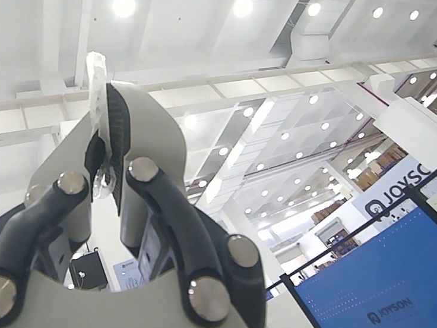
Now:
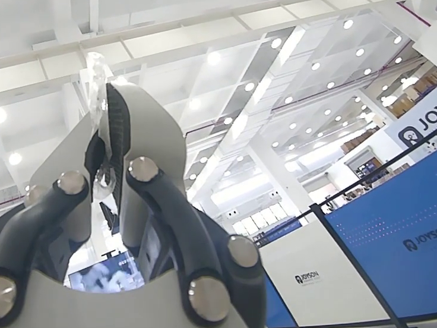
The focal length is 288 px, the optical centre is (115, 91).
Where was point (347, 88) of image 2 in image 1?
[314, 159]
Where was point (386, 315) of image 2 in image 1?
out of view
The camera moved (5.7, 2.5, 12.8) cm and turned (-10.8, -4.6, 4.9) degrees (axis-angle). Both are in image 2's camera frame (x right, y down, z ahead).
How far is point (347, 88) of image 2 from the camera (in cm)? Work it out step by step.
Match in image 1: (314, 159)
Lens distortion: too large to triangulate
Depth ≈ 799.5 cm
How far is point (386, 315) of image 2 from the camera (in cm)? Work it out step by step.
Match in image 1: out of view, so can't triangulate
Depth ≈ 173.5 cm
